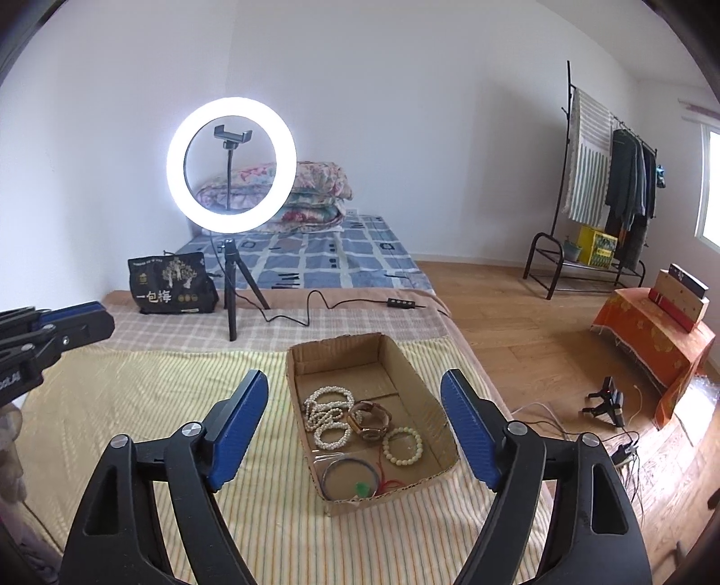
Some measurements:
<question>Can you tell how far pixel column 359, row 488 is from the camera? Round it.</question>
<answer>Approx. 27 cm</answer>
<question>Tell me how far into the scene the open cardboard box at column 432, row 400 sits, measured from the camera. Round it.</question>
<answer>Approx. 34 cm</answer>
<question>The black bag at column 168, row 285 closer than 100 cm to the lens?</question>
<answer>Yes</answer>
<question>how far is the open cardboard box at column 432, row 400 from the brown watch at column 371, row 418 in real life
Round it.</question>
<answer>Approx. 9 cm</answer>
<question>What depth would a depth sensor at the camera report for the tripod at column 231, row 289? Round it.</question>
<answer>Approx. 52 cm</answer>
